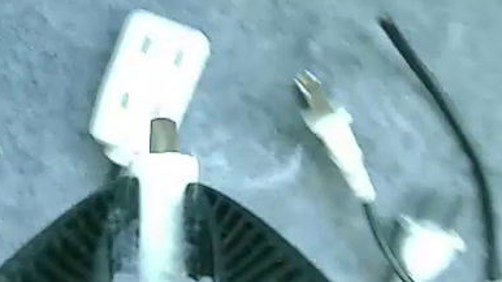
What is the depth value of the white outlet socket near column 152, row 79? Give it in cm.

Estimated at 21 centimeters.

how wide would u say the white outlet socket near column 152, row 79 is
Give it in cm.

It's about 3 centimeters across.

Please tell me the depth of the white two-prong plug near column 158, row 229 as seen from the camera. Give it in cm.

Around 13 centimeters.

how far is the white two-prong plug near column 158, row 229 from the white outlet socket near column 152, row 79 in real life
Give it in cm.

Approximately 9 centimeters.

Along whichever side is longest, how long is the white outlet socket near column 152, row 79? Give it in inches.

Somewhere around 2 inches.

